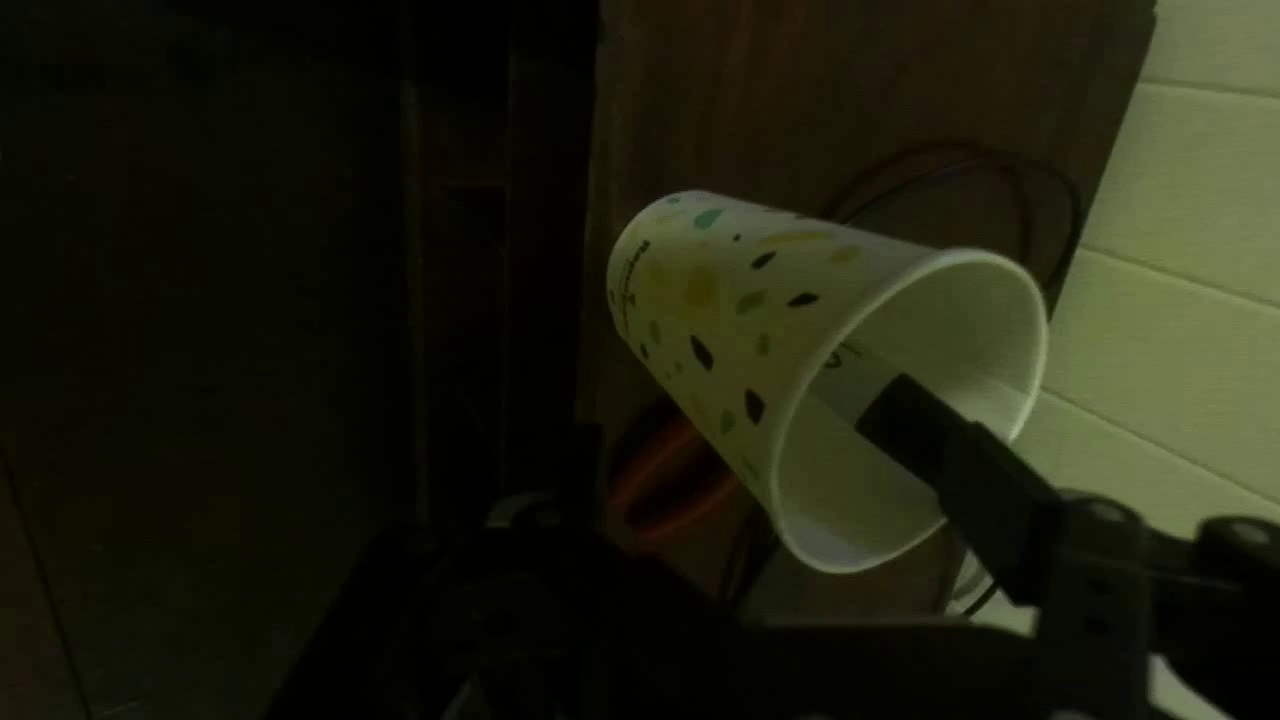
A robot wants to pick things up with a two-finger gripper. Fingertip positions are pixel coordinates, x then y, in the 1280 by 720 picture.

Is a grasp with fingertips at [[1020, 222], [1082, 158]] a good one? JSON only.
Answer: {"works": true}

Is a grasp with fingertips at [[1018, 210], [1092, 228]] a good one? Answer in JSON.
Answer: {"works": false, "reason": "blocked"}

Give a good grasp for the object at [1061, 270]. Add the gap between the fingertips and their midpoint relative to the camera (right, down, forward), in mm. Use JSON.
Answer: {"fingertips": [[1012, 233], [1090, 147]], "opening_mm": 53, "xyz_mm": [188, -80, 339]}

